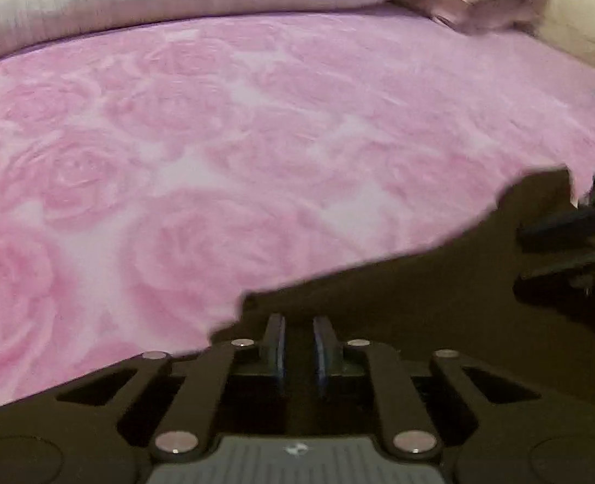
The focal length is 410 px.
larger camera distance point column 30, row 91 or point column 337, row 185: Point column 30, row 91.
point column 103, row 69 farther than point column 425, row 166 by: 61 mm.
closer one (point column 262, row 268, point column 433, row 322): Point column 433, row 322.
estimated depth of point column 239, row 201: 272 mm.
